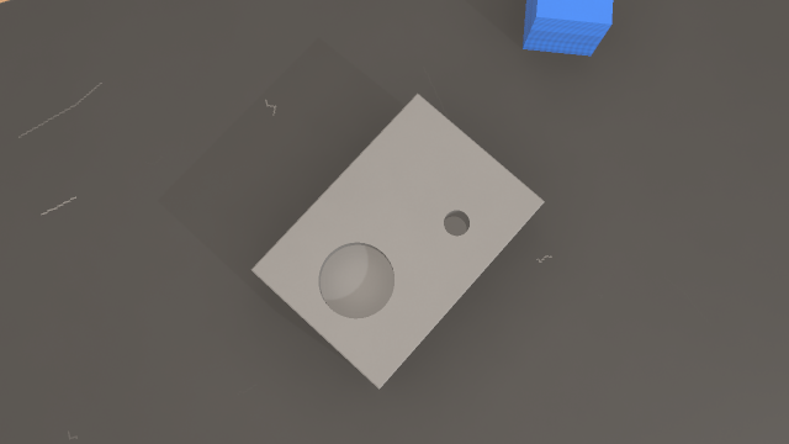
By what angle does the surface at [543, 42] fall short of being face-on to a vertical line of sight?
About 90 degrees
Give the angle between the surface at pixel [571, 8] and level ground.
About 0 degrees
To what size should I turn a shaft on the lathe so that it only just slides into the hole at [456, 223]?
About 0.4 inches
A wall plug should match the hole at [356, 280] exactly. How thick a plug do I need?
About 1.2 inches
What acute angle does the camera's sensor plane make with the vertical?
About 79 degrees
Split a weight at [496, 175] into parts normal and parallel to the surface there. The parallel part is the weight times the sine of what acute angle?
About 0 degrees
